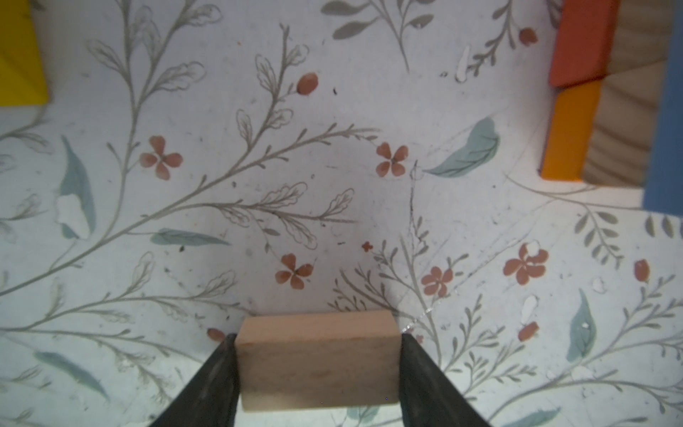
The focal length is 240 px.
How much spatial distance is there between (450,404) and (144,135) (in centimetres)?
12.1

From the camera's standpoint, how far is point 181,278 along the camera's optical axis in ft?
0.313

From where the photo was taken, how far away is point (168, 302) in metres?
0.097

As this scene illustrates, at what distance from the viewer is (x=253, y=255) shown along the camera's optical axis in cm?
9.4

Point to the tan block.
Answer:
[318,366]

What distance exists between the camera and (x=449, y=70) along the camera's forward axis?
0.082m

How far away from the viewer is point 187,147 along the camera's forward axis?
0.282 feet

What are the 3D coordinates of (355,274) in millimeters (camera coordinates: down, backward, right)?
(24, -96, 13)

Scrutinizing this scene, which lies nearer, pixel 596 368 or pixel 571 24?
pixel 571 24

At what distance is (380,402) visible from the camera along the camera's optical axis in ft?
0.294

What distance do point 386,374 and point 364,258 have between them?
0.131 ft

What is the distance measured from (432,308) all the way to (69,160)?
0.148 meters

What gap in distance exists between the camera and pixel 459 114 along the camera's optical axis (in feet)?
0.277

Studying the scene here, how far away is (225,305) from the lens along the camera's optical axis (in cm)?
9.8

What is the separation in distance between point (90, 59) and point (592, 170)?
0.536ft

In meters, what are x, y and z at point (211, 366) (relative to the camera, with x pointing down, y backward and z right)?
(0.046, -0.076, -0.035)

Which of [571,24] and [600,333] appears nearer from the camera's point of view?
[571,24]
